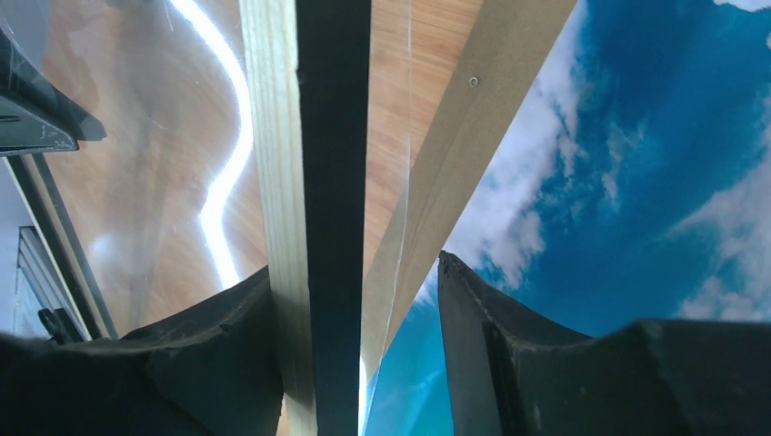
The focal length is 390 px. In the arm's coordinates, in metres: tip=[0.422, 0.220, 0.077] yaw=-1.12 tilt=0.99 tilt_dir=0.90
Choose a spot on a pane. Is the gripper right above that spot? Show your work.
Pane: pixel (611, 227)
Where the gripper would land: (434, 248)
Offset right in the image ~ 0.077 m
Offset up in the image ~ 0.013 m
Image right, in the arm's axes = (cos(yaw), sin(yaw)) = (cos(-1.12), sin(-1.12)) = (0.436, -0.900)
Image up, in the arm's axes = (-sin(yaw), cos(yaw)) = (0.900, 0.436)
Move = offset right * image right + offset up * image up = 0.077 * (0.436, -0.900) + 0.013 * (0.900, 0.436) = (0.045, -0.064) m
Goal = tip + move = (0.422, 0.220) + (0.045, -0.064) = (0.467, 0.156) m
Distance to move = sqrt(0.045**2 + (-0.064)**2) = 0.078 m
Lined up (within 0.02 m)? 0.078 >= 0.02, so no
